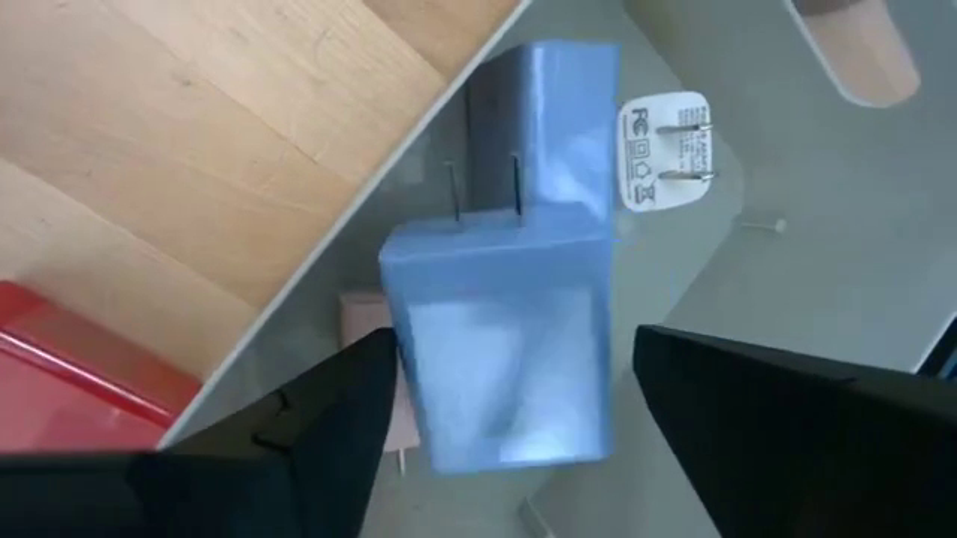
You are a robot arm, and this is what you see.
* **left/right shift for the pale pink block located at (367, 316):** left: 0.043 metres
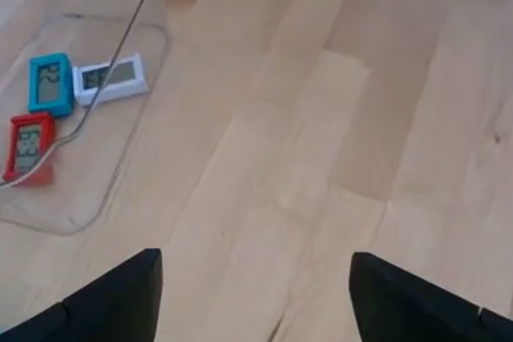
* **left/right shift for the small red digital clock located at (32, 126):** left: 0.169 metres
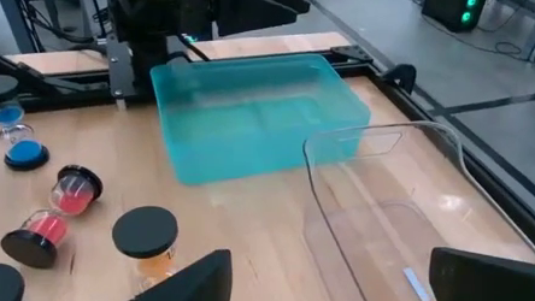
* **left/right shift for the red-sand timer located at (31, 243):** left: 0.249 metres
